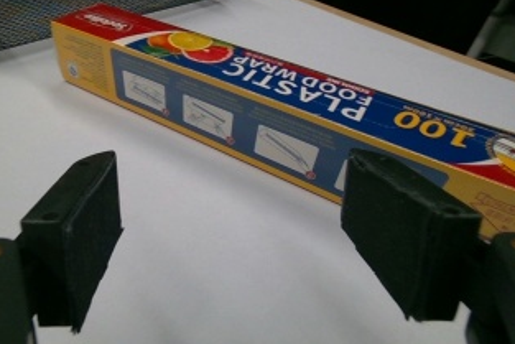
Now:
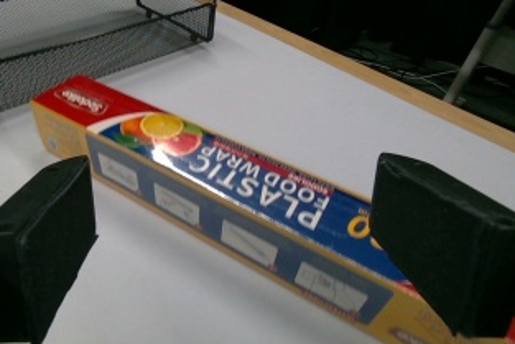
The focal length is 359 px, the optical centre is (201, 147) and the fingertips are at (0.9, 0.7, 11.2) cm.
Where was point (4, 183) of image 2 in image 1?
[22, 108]
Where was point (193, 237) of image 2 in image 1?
[223, 154]
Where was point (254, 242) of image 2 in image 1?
[292, 147]
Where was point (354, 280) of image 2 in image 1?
[407, 165]
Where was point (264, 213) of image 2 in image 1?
[305, 109]
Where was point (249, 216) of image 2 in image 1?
[289, 112]
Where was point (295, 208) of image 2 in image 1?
[337, 104]
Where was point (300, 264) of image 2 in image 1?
[342, 163]
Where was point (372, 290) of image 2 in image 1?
[427, 173]
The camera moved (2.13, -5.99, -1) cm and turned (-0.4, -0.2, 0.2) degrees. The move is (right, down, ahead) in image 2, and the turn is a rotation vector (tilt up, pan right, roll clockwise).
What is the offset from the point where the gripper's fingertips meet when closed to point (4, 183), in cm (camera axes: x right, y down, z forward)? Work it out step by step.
Same point in image 1: (22, 108)
Lens distortion: small
Corrected for the turn = (22, 108) rotated by (0.4, 0.2, -0.2) degrees = (23, 106)
Disparity in y = 106 − 183 = -77 px
Pixels from centre = 106 − 147 = -41 px
Depth = (focal length × move down − pixels from centre × move ahead) / disparity = (359 × (-5.99) − (-41) × (-1)) / (-77) = (-2150.41 − 41) / (-77) = -2191.41 / (-77) = 28.5 cm
Right of the camera ≈ -15.9 cm
Down from the camera ≈ 2.9 cm
Offset = (right, down, depth) − fingertips = (-15.9, 2.9, 28.5) − (0.9, 0.7, 11.2) = (-16.8, 2.2, 17.3) cm
Between the fingers? no
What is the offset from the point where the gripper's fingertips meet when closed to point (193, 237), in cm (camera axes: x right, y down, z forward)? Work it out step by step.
Same point in image 1: (223, 154)
Lens distortion: small
Corrected for the turn = (223, 154) rotated by (0.4, 0.2, -0.2) degrees = (224, 151)
Disparity in y = 151 − 237 = -86 px
Pixels from centre = 151 − 147 = 4 px
Depth = (focal length × move down − pixels from centre × move ahead) / disparity = (359 × (-5.99) − 4 × (-1)) / (-86) = (-2150.41 − (-4)) / (-86) = -2146.41 / (-86) = 25.0 cm
Right of the camera = (x − centre x) × depth / focal length = (193 − 201) × 25.0 / 359 = -0.6 cm
Down from the camera = (y − centre y) × depth / focal length = (237 − 147) × 25.0 / 359 = 6.3 cm
Offset = (right, down, depth) − fingertips = (-0.6, 6.3, 25.0) − (0.9, 0.7, 11.2) = (-1.5, 5.6, 13.8) cm
Between the fingers? no
